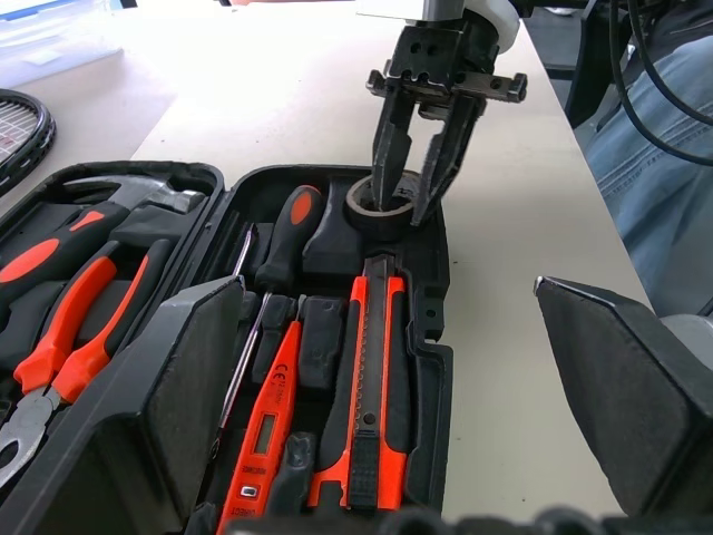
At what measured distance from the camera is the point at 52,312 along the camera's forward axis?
0.758 ft

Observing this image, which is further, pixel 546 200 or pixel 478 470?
pixel 546 200

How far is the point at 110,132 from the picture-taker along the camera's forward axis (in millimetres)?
429

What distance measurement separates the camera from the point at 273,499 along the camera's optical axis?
16.8 cm

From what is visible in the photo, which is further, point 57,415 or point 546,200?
point 546,200

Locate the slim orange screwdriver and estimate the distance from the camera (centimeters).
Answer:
[262, 429], 18.7 centimeters

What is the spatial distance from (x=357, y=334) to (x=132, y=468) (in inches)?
6.29

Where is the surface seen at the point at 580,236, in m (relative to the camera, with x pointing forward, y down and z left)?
(0.286, -0.022, -0.147)

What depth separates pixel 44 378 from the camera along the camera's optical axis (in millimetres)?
205

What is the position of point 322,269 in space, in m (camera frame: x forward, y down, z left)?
(0.253, -0.001, 0.020)

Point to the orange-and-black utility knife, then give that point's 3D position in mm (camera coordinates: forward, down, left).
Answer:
(371, 385), at (198, 52, -7)

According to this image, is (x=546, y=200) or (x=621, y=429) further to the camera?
(x=546, y=200)

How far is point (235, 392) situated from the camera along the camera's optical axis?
0.203 metres

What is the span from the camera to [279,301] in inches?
9.17

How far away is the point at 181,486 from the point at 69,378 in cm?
17.3

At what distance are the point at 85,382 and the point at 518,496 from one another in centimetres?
20.1

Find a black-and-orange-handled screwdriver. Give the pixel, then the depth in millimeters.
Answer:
[290, 233], 264 millimeters

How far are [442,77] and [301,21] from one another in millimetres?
472

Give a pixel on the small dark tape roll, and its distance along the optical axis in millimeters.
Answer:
(375, 206), 272 millimeters

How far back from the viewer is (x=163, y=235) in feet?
0.892

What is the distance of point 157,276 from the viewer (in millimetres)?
248
